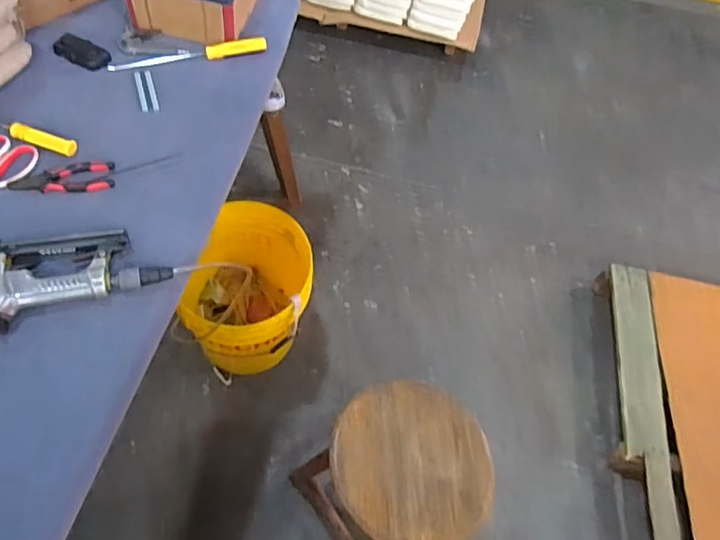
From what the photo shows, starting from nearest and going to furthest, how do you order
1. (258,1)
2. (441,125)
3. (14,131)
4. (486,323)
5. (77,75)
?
1. (14,131)
2. (77,75)
3. (258,1)
4. (486,323)
5. (441,125)

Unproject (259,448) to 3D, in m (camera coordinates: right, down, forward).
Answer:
(-0.261, 0.446, 1.437)

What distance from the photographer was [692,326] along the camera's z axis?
1576 mm

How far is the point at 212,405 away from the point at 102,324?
0.78m

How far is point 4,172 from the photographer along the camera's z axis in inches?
31.47

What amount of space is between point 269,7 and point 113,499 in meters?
1.16

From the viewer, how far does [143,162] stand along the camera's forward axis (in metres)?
0.85

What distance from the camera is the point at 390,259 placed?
67.42 inches

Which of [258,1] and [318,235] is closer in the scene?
[258,1]

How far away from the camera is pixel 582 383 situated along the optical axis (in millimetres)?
1603

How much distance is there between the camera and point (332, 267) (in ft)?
5.46

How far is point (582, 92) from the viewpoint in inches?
89.87

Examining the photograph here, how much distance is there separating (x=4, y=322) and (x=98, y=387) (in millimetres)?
152

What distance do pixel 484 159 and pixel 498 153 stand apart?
6.4 cm

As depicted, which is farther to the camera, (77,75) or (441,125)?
(441,125)

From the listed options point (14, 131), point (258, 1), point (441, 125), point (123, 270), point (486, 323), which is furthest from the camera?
point (441, 125)

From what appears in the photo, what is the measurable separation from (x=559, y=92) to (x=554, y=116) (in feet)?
0.63

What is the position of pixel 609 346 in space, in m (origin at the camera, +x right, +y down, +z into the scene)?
(0.690, 0.202, 1.643)

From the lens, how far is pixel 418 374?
62.53 inches

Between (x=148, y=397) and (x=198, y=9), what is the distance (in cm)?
95.0

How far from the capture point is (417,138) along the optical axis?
1976mm

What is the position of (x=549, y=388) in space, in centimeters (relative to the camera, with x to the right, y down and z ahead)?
(50.6, 31.1, 159.3)

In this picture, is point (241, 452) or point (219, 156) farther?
point (241, 452)
